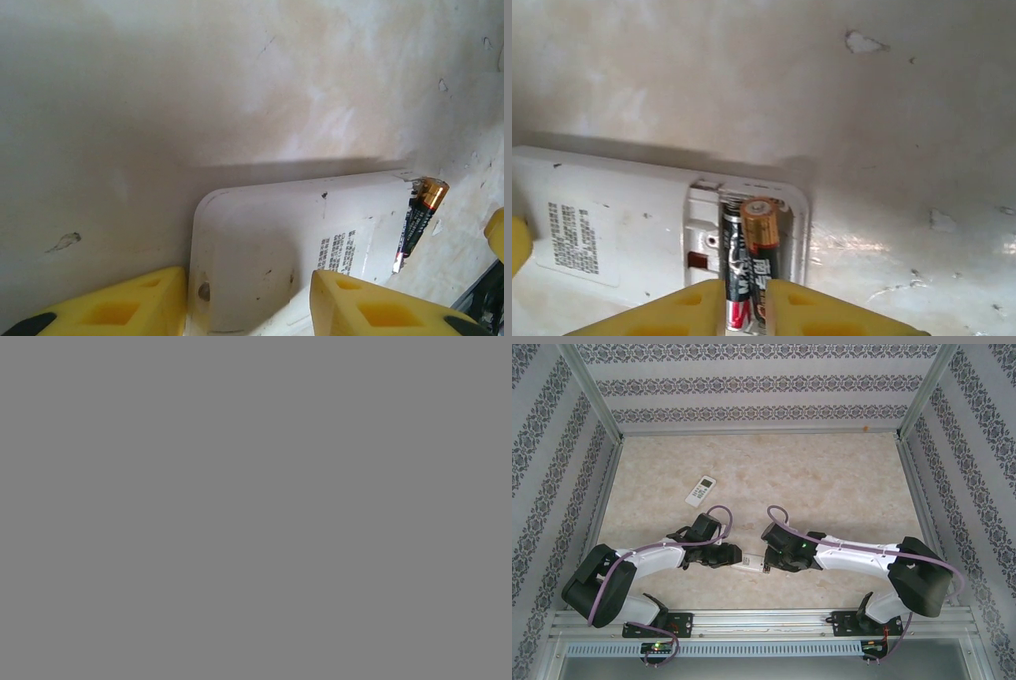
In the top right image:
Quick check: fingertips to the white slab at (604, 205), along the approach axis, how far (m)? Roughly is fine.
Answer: 0.04
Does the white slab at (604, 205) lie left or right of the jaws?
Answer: left
